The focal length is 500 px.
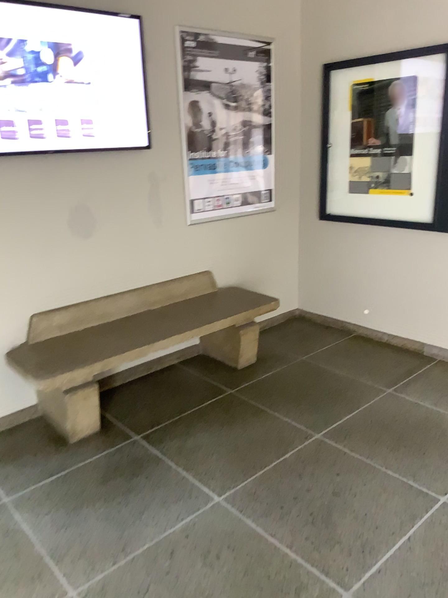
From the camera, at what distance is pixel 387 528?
1.97m

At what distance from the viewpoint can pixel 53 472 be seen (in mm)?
2396

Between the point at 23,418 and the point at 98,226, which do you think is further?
the point at 98,226

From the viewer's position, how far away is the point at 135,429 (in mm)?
2715

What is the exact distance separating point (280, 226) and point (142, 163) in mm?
1364

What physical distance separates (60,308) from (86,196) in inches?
26.6

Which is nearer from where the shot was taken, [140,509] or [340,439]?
[140,509]

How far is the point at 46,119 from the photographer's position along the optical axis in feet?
8.65

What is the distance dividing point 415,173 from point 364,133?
488 mm

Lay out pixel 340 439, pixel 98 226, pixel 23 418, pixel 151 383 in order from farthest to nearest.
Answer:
pixel 151 383
pixel 98 226
pixel 23 418
pixel 340 439

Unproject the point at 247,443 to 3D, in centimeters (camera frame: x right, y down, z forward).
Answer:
(13, 78, 256)

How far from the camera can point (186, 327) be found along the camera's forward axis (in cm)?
298

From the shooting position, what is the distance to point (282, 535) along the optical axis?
1964 millimetres

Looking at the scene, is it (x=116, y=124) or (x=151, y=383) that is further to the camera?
(x=151, y=383)

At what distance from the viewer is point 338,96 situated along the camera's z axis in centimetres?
362

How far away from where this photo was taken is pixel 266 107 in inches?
146

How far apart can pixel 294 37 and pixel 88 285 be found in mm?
2404

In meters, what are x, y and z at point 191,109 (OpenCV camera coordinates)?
(-0.21, -1.20, 3.29)

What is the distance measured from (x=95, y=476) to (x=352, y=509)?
1176 mm

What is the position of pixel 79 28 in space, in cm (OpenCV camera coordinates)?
(-76, -140, 263)

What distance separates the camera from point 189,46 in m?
3.17

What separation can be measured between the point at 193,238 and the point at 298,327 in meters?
1.22

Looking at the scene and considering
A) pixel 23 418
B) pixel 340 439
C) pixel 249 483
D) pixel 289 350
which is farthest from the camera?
pixel 289 350
